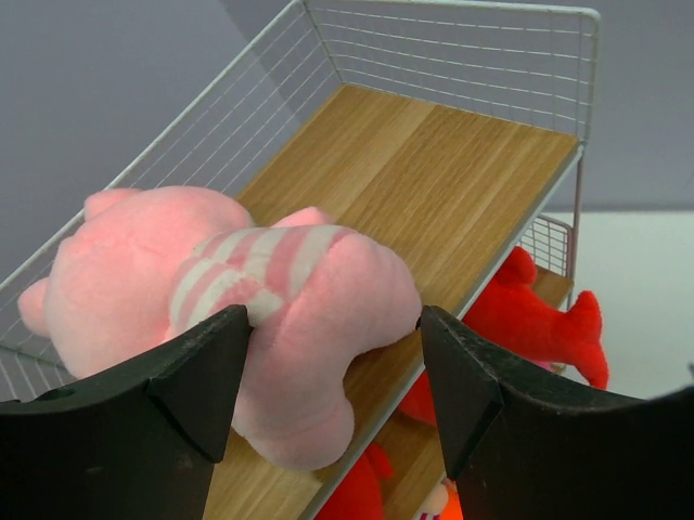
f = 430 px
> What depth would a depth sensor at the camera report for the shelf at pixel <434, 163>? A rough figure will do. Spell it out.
two hundred fifty-seven millimetres
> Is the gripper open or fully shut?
Open
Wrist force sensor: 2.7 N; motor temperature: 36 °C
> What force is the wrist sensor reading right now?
The wrist force sensor is reading 2.7 N.
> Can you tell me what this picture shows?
A pink plush toy with a striped middle lies on a wooden shelf with white wire sides, between two black gripper fingers, with red plush toys on a lower shelf.
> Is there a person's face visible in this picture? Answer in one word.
No
